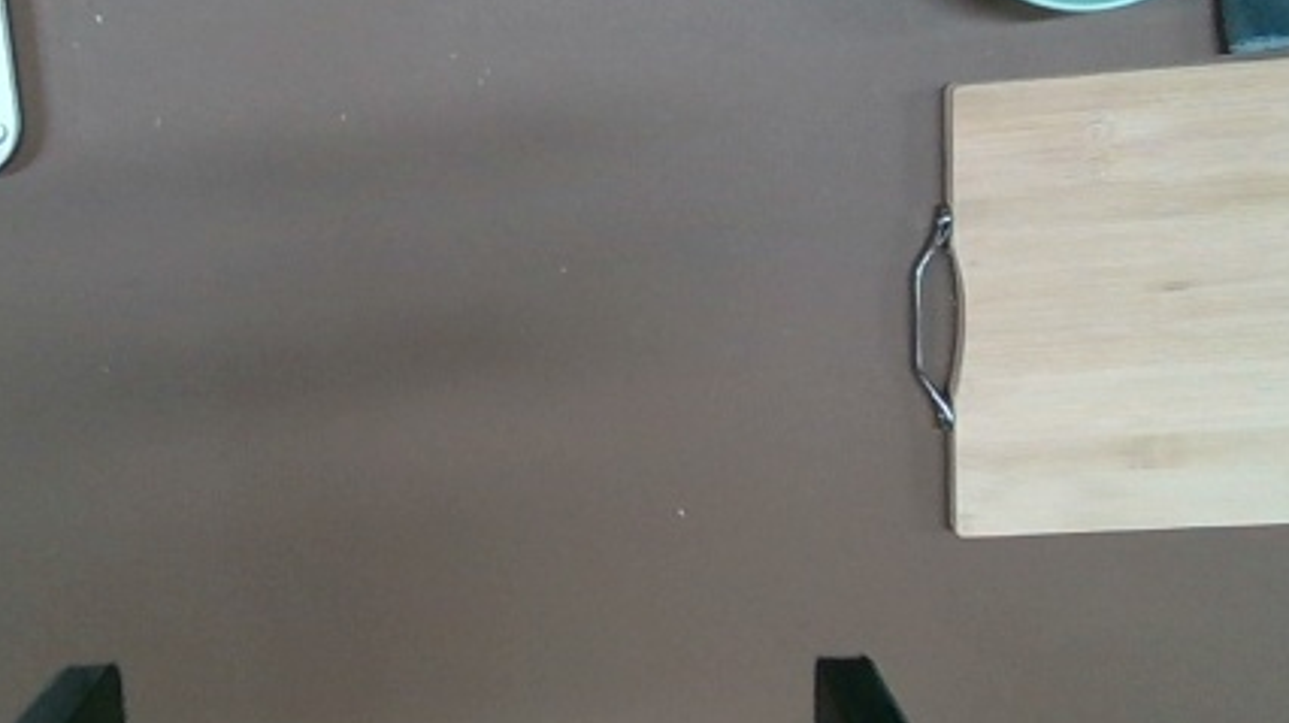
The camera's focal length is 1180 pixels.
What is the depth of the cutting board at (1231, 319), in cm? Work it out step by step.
Actual size ≈ 23.6 cm
Endpoints: (1221, 62), (1239, 525)
Apparent size = √((1239 - 1221)² + (525 - 62)²) = 463 px
Depth = focal length × actual size / apparent size = 1180 × 23.6 / 463 = 60.1 cm
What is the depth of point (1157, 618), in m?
0.616
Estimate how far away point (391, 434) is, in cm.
63.1
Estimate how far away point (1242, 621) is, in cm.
61.2
